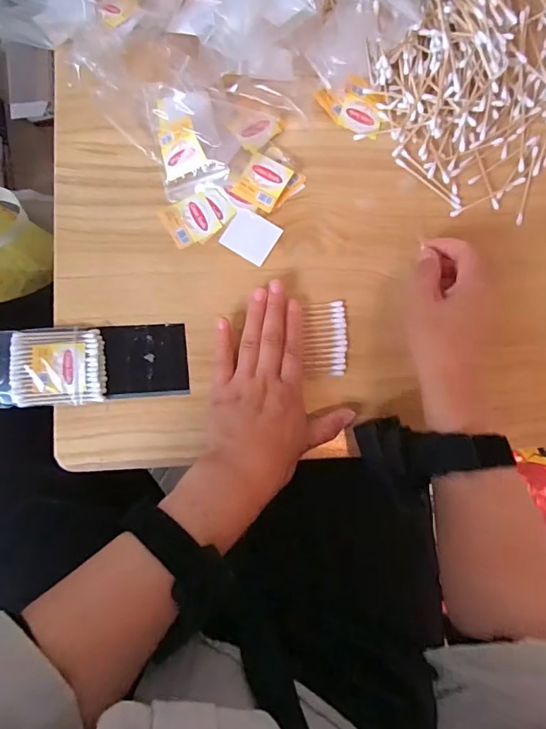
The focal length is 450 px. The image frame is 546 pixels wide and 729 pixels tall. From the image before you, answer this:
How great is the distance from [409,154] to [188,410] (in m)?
0.296

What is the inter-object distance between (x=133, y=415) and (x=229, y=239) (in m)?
0.169

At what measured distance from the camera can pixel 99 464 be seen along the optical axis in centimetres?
38.9

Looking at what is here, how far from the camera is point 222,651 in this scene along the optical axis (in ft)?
1.112

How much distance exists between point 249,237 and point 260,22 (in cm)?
17.1

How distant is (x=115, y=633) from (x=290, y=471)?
144 millimetres

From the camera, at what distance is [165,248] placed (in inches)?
14.55

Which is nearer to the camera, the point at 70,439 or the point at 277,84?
the point at 277,84

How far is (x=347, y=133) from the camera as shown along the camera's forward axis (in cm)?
37.6

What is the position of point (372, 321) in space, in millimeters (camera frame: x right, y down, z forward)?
(85, -42, 390)

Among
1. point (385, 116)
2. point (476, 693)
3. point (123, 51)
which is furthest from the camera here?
point (385, 116)

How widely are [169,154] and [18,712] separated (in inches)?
14.11

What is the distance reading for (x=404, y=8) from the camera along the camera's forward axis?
1.048 feet

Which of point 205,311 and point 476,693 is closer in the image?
point 476,693

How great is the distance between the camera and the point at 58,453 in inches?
14.99

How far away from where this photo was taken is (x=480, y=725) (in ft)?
0.869

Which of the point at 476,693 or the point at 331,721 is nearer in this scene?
the point at 476,693

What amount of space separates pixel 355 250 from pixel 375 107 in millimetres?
131

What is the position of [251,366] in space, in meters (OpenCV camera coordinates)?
(-0.018, -0.003, 0.366)

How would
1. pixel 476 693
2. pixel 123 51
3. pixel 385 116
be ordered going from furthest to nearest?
pixel 385 116 > pixel 123 51 > pixel 476 693

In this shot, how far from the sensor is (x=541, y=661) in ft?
0.841

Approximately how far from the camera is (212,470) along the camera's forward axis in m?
0.324

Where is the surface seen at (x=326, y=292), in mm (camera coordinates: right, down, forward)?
(46, -66, 386)
